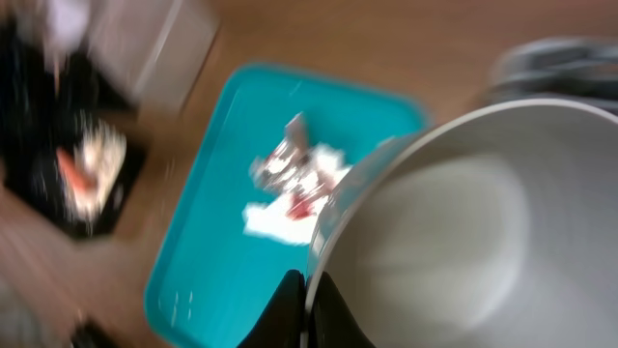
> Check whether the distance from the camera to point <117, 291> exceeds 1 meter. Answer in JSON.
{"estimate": false}
